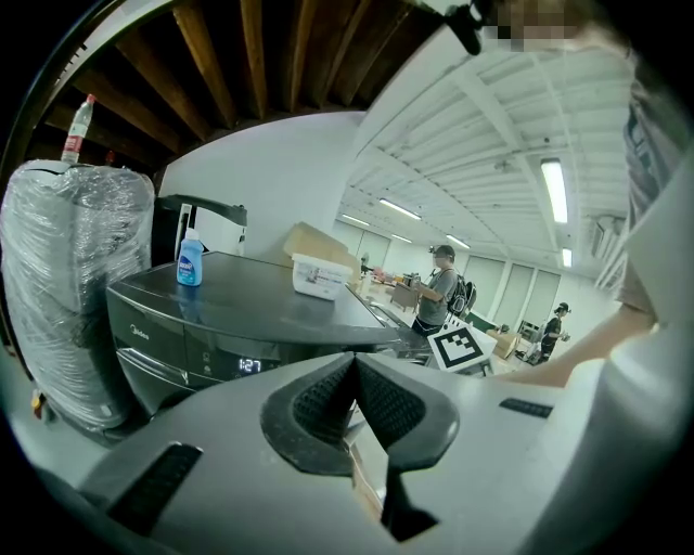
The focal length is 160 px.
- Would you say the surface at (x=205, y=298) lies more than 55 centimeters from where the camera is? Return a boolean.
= False
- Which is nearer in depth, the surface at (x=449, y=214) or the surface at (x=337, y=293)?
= surface at (x=337, y=293)
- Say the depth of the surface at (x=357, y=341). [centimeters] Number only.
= 27.5
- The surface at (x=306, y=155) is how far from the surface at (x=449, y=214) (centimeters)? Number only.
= 345.0
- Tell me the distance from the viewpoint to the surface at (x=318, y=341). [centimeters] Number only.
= 24.3
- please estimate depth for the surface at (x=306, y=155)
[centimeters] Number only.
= 131.9
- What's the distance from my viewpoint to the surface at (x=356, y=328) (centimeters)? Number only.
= 32.3
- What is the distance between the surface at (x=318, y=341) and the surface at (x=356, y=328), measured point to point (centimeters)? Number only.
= 10.1
